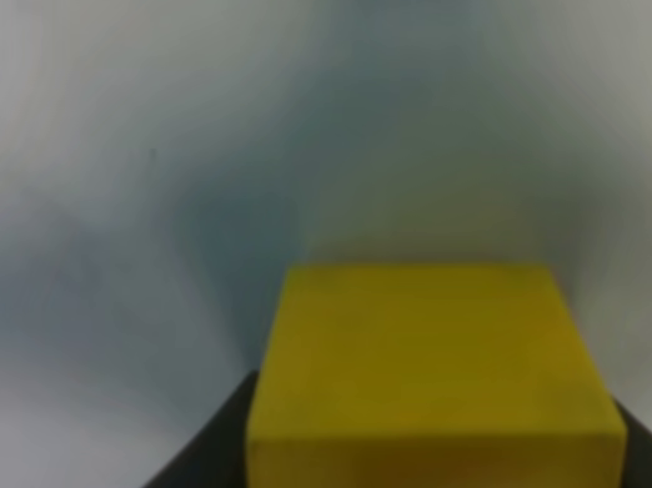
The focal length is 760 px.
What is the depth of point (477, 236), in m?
0.119
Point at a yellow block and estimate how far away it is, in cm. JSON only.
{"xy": [420, 386], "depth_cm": 8.6}
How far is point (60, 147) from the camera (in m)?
0.111
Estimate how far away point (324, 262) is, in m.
0.120
